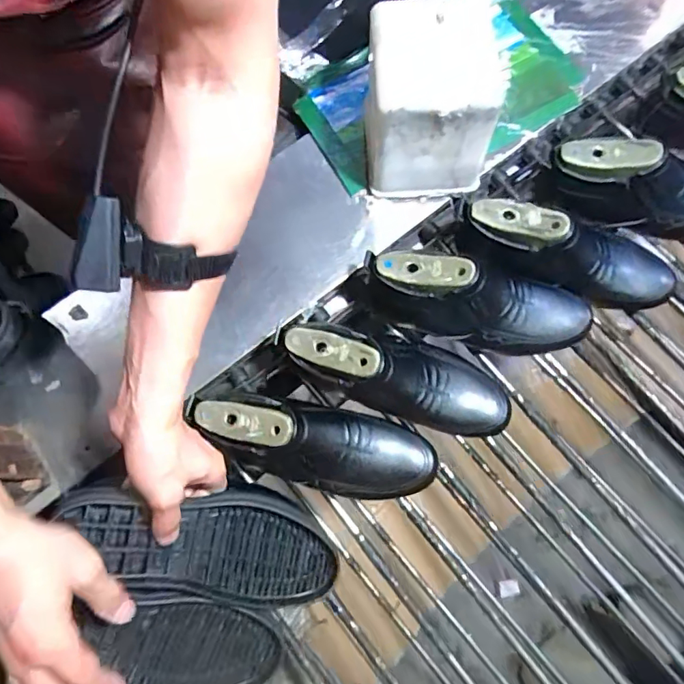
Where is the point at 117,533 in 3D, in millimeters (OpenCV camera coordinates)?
(-208, 177, 462)

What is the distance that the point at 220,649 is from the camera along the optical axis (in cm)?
51.8

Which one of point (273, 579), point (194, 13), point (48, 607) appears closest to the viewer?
point (194, 13)

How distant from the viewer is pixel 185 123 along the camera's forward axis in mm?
339

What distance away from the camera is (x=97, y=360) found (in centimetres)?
62.8

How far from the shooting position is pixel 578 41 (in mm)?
754

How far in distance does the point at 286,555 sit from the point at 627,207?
59.7 centimetres

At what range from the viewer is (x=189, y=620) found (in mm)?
507

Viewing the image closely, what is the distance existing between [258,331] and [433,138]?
1.019ft

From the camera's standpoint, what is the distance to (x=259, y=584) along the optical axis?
1.716 feet

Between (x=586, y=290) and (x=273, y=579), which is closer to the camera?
(x=273, y=579)

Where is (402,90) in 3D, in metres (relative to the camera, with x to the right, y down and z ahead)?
(0.063, -0.262, 0.514)

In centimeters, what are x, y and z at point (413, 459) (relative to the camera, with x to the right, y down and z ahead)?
(8.2, 13.6, 57.7)

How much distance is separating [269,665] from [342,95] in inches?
28.94

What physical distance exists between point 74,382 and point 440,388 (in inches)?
17.78

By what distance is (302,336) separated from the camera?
0.561m

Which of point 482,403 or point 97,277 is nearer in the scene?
point 97,277

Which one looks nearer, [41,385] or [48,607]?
[48,607]

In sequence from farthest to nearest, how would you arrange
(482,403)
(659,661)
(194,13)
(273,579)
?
(659,661) → (482,403) → (273,579) → (194,13)

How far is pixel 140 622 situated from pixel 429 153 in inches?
23.05

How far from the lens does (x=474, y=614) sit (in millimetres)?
1136

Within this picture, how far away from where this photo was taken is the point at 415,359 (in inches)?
23.33

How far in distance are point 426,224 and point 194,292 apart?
40.8 centimetres
